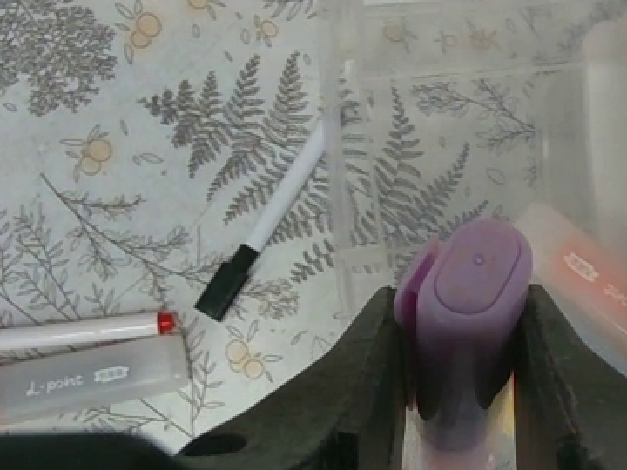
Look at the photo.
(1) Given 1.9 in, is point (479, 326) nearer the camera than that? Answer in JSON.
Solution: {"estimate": false}
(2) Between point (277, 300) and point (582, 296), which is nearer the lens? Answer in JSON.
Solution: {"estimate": "point (582, 296)"}
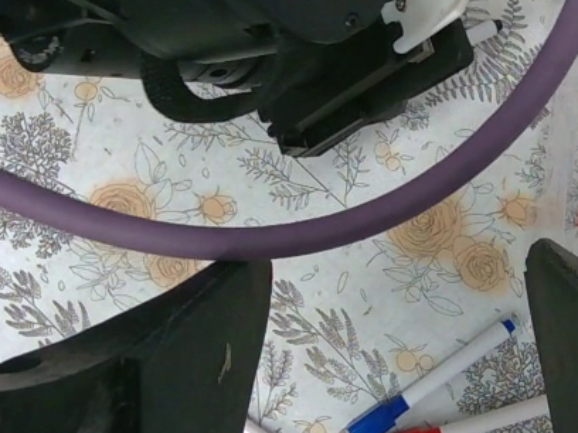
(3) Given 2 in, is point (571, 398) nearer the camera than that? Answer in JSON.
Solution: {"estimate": false}
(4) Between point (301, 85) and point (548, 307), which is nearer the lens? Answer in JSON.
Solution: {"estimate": "point (548, 307)"}
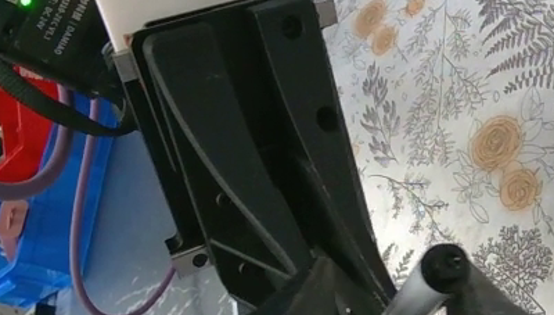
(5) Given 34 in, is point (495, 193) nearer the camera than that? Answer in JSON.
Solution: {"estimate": true}
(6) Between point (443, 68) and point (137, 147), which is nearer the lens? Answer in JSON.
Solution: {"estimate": "point (443, 68)"}
